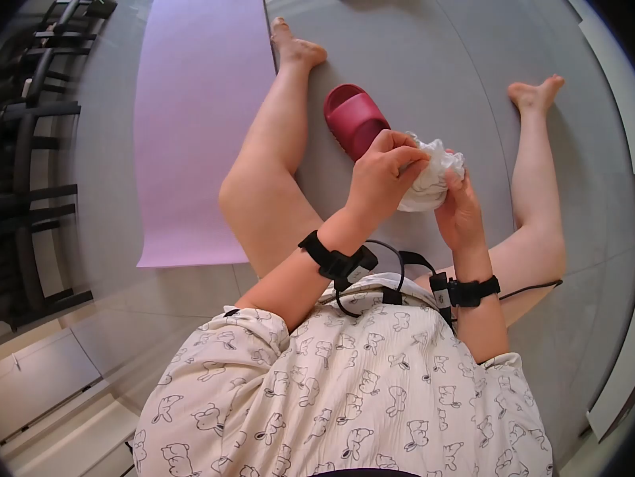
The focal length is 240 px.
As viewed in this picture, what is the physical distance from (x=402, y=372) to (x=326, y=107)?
1.678 ft

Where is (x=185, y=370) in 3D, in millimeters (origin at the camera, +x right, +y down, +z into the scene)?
(-109, 109, 159)

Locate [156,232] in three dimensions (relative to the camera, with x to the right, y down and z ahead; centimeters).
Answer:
(-51.4, -2.2, 65.9)

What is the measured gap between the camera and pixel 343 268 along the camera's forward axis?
0.991 ft

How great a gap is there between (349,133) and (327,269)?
290 millimetres

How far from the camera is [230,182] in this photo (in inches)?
15.67

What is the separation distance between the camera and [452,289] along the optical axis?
325 mm

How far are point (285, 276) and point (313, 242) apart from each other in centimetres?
5.4

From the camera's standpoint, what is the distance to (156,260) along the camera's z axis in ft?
2.21

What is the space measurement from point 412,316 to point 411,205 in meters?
0.16

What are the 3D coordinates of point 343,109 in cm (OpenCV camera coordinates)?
(5.3, -25.4, 43.2)

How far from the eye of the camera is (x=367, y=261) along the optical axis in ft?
1.07

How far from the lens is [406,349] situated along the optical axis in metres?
0.22

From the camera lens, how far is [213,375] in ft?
0.54

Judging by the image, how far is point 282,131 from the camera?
41.8cm

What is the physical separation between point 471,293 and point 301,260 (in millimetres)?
241

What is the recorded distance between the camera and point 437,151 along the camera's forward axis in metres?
0.28
